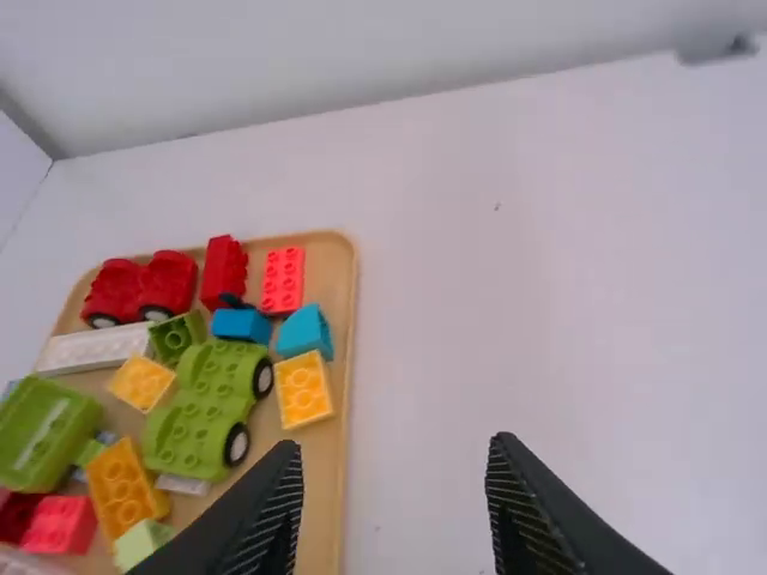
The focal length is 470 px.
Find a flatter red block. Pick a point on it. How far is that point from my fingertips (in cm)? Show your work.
Where the fingertips would meet: pixel (396, 461), depth: about 9.5 cm
Flatter red block: pixel (283, 278), depth: about 38.0 cm
Forward = object depth - fingertip depth = 38.0 - 9.5 = 28.5 cm
Right of the fingertips: about -9.0 cm
Down from the fingertips: about -4.5 cm
Straight-line distance = sqrt(forward^2 + right^2 + down^2) = sqrt(28.5^2 + (-9.0)^2 + (-4.5)^2) = 30.2 cm
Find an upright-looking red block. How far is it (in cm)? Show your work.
Pixel: (224, 268)
Edges: (203, 271), (247, 276)
Span in pixels = sqrt((247 - 203)^2 + (276 - 271)^2) = 44 px
Real span: about 3.6 cm
Depth = focal length * real span / span in pixels = 470 * 3.6 / 44 = 38.5 cm
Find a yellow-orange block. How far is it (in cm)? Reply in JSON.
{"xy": [305, 389], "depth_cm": 30.7}
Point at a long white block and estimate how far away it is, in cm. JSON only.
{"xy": [96, 350], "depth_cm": 37.1}
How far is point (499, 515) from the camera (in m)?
0.089
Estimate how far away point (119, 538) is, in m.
0.269
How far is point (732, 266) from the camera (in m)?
0.321
